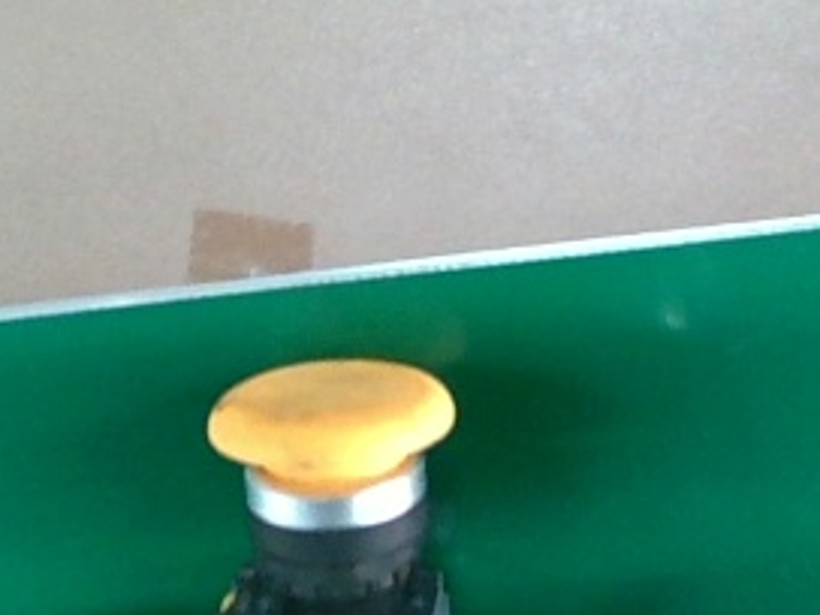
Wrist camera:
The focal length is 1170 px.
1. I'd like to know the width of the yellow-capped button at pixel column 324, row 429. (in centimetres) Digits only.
4
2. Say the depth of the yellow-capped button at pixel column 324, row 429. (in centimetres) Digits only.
18
